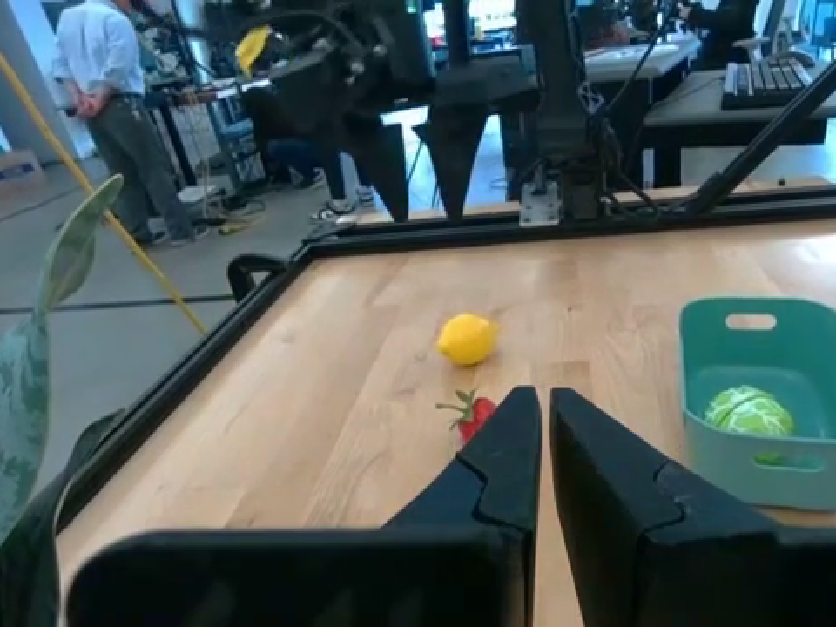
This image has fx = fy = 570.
If the two vertical halves of the frame changed places, would the teal container @ (775, 345) be found to the right of the centre line?
no
After a quarter turn to the left, which edge would the teal container @ (775, 345) be closer to, the bottom or top?
top
